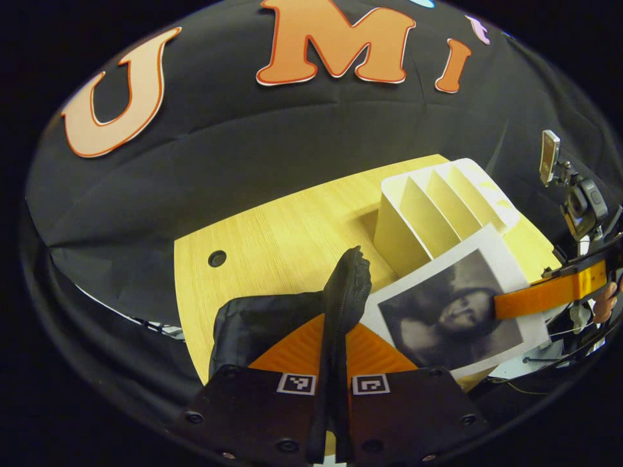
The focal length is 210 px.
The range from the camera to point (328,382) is 7 cm.
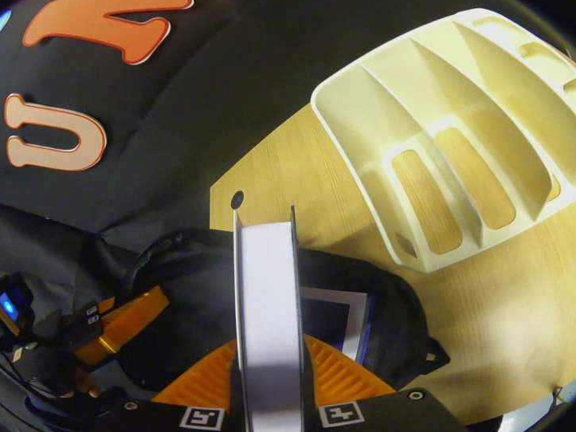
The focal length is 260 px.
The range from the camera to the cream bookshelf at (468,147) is 31 cm.
